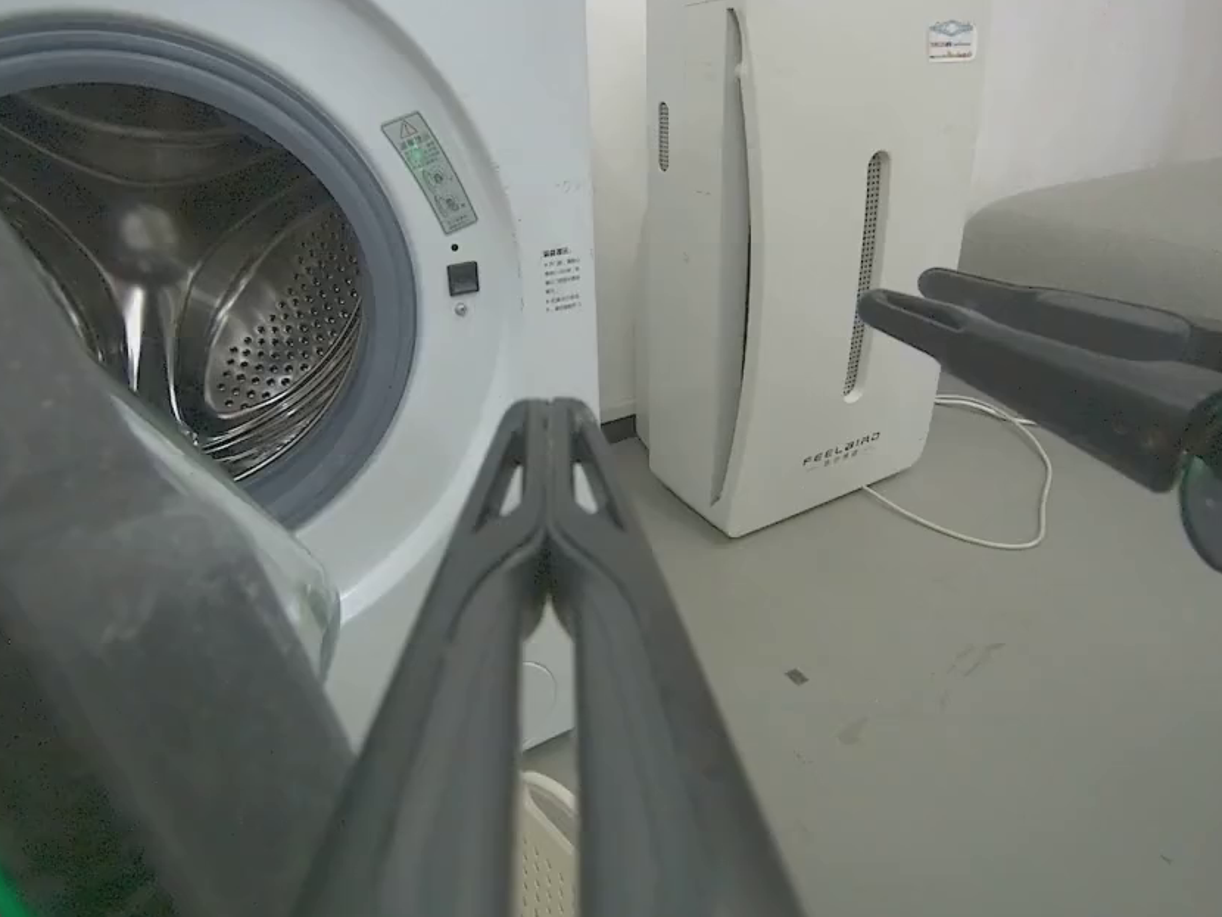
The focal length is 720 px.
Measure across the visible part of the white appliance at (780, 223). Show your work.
Actual size ≈ 38.9 cm
Edges: (647, 220), (960, 229)
Apparent size = √((960 - 647)² + (229 - 220)²) = 313 px
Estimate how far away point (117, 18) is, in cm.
37.1
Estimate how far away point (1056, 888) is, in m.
0.551
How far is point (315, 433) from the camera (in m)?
0.506
